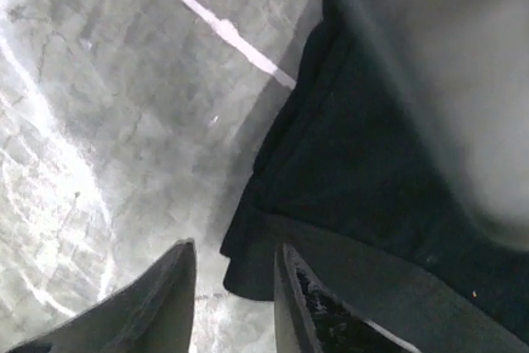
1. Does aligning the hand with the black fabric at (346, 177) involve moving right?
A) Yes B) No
A
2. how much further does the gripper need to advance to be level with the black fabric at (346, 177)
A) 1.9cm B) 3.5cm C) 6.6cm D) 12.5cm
B
